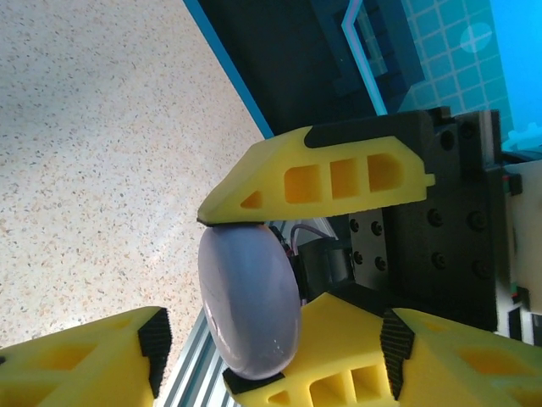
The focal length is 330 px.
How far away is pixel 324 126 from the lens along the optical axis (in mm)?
89

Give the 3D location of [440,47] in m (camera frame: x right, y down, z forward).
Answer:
(0.279, -0.254, 0.535)

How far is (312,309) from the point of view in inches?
5.10

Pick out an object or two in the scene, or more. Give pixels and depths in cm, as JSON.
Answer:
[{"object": "lavender case", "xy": [250, 309], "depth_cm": 8.2}]

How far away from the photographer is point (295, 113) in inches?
26.00

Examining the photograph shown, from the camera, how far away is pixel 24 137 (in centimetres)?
26.3

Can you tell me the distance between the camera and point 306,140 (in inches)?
3.52

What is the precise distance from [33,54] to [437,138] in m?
0.342

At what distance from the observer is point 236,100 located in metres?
0.581

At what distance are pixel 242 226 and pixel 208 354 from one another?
1.070 ft

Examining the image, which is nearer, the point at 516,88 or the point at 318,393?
the point at 318,393

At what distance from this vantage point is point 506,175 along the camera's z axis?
10.6 centimetres

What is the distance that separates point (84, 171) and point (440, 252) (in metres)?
0.298

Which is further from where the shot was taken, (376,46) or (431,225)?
(376,46)

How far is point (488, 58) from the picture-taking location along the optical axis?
0.530 meters

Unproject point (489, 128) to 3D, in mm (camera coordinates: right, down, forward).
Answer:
(72, -25, 108)

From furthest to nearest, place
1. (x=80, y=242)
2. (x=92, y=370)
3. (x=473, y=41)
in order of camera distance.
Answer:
(x=473, y=41) > (x=80, y=242) > (x=92, y=370)

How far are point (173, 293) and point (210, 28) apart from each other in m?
0.477
